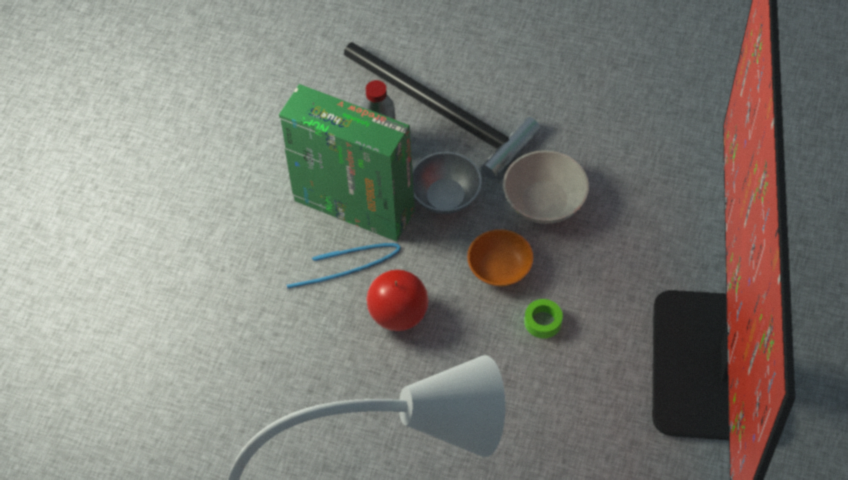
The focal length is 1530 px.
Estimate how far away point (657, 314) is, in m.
2.09
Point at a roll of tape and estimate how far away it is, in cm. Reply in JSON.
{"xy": [546, 308], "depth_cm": 209.9}
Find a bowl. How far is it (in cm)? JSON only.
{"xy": [545, 186], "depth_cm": 221.7}
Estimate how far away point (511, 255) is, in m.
2.15
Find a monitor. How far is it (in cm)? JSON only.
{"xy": [751, 284], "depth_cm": 174.6}
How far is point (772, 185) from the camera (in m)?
1.64
